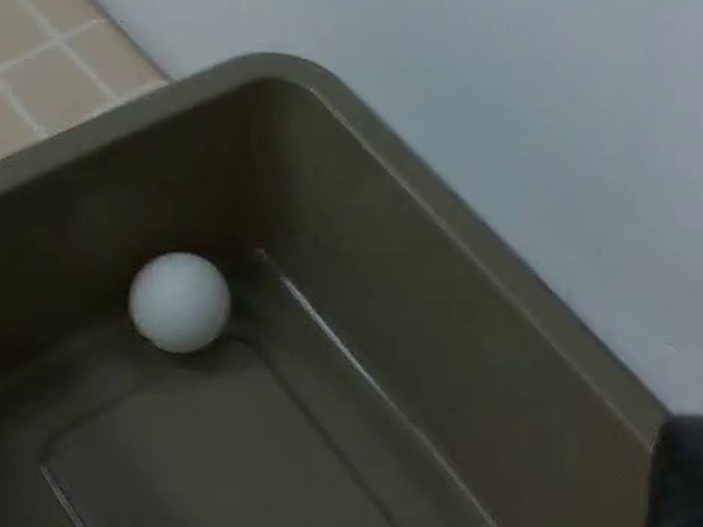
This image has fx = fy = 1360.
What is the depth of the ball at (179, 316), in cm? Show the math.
Real size ~ 3.9 cm
Edges: (179, 253), (179, 353)
Size in the image = 353 - 253 = 100 px
Distance = focal length * real size / size in the image = 1360 * 3.9 / 100 = 53.0 cm
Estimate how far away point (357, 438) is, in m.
0.543
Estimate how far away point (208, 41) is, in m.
0.611
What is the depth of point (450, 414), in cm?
52.9
